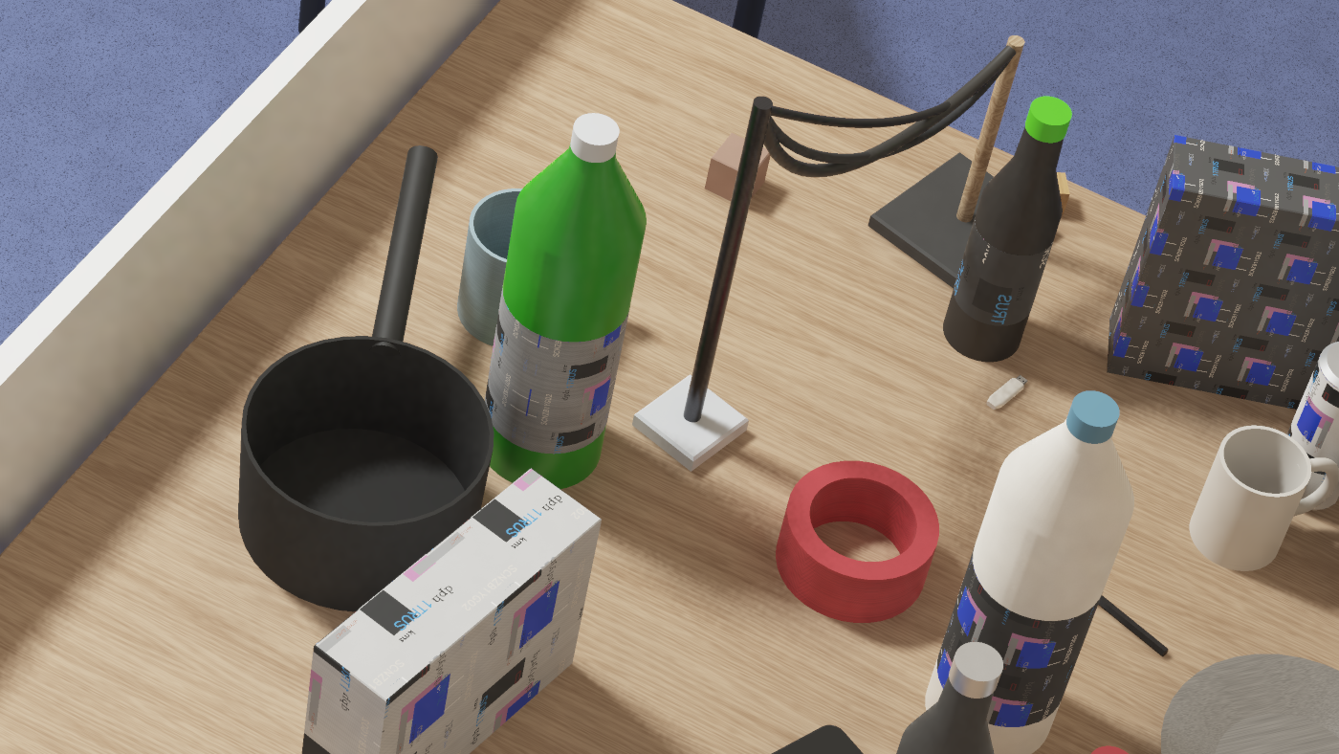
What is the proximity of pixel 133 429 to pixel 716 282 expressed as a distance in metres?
0.423

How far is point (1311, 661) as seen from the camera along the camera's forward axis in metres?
2.357

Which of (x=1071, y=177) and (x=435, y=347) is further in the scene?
(x=1071, y=177)

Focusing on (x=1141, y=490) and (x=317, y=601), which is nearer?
(x=317, y=601)

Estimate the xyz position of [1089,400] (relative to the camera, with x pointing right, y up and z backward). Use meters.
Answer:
(0.260, -0.014, -2.087)

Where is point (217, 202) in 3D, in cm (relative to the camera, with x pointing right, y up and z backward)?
(-32.1, 12.4, -239.4)

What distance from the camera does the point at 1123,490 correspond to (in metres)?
2.120

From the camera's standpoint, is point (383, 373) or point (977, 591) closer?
point (977, 591)

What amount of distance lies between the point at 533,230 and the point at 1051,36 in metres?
1.920

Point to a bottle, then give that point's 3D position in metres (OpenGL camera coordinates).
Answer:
(1010, 241), at (0.246, 0.098, -2.440)

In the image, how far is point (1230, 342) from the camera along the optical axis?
8.213 ft

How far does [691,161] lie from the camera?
2.633 metres

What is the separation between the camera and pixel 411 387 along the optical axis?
2.354 meters

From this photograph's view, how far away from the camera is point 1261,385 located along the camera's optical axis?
2.532 m

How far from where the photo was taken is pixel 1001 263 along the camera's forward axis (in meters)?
2.457

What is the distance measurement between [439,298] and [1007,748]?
551 millimetres

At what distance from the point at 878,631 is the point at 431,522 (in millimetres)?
330

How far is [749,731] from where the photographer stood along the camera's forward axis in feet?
7.439
